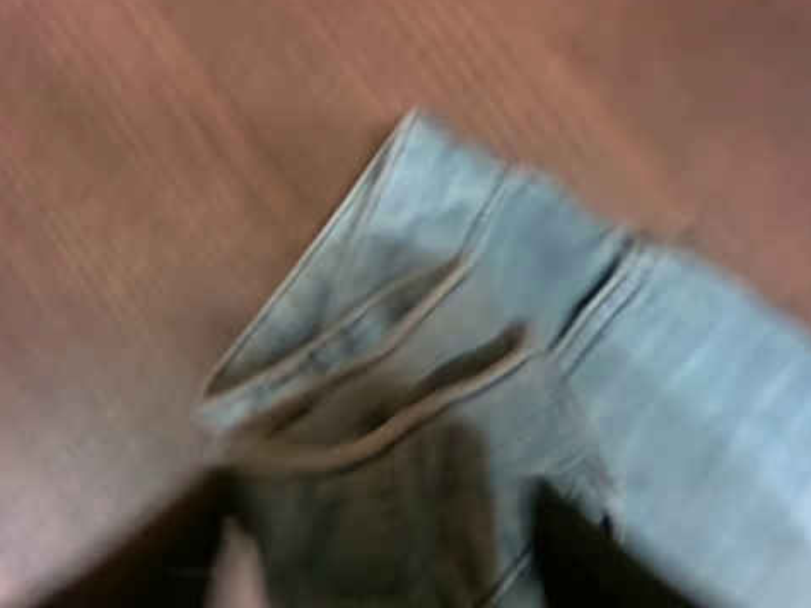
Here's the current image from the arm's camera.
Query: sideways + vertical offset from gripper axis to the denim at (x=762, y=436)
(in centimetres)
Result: Shift 15.1 centimetres to the right and 7.1 centimetres down.
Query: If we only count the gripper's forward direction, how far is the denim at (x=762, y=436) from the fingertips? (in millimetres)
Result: 102 millimetres along the approach axis.
